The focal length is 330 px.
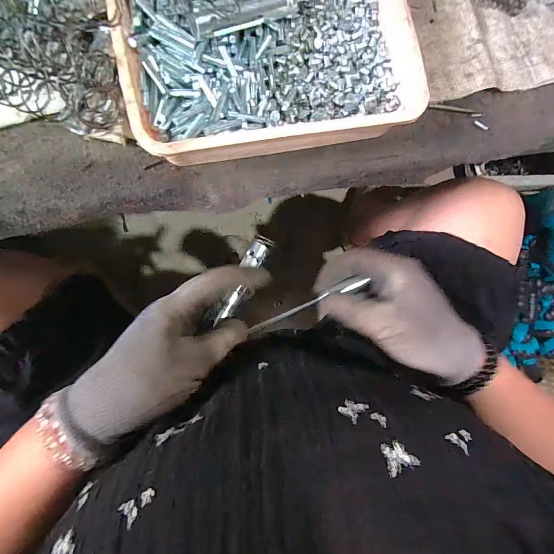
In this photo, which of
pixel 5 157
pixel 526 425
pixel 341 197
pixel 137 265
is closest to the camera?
pixel 5 157

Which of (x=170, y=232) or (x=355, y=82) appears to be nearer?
(x=355, y=82)

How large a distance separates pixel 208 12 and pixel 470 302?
1.177 feet

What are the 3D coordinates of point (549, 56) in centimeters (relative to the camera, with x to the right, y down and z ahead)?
(24.9, -20.1, 28.9)

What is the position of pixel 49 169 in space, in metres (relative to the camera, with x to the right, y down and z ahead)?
(-0.157, -0.075, 0.229)

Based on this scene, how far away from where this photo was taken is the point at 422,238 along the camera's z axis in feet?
1.26

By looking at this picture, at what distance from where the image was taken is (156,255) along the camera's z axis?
0.80m

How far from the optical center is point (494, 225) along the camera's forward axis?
14.13 inches

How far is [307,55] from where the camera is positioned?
0.795 feet

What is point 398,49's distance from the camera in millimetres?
236

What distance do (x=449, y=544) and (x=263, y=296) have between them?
73.9cm

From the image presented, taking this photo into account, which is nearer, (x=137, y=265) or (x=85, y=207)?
(x=85, y=207)

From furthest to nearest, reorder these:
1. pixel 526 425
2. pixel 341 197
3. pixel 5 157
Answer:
1. pixel 341 197
2. pixel 526 425
3. pixel 5 157

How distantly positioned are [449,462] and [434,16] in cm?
34.5

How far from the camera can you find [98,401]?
0.21m

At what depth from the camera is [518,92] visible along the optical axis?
0.917ft

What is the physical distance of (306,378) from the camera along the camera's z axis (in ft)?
0.79

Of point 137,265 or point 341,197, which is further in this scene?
point 341,197

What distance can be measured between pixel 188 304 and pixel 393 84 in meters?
0.23

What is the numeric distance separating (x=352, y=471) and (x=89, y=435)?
0.16 meters

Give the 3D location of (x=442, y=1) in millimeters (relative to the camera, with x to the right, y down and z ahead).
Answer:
(145, -243, 279)

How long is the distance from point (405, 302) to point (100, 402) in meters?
0.22

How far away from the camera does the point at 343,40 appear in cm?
24.5
